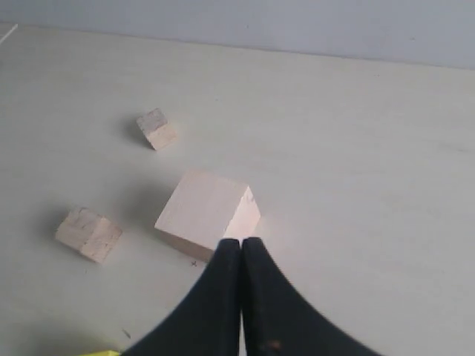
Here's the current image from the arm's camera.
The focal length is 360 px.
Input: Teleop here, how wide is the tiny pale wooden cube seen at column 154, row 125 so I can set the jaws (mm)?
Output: That'd be about 37 mm.
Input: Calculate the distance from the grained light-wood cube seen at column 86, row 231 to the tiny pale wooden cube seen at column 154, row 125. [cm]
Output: Around 17.7 cm, point to point.
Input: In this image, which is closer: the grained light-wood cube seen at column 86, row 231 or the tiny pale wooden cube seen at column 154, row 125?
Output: The grained light-wood cube, by the look of it.
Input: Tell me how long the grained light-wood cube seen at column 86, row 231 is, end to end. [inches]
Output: It comes to about 2.7 in.
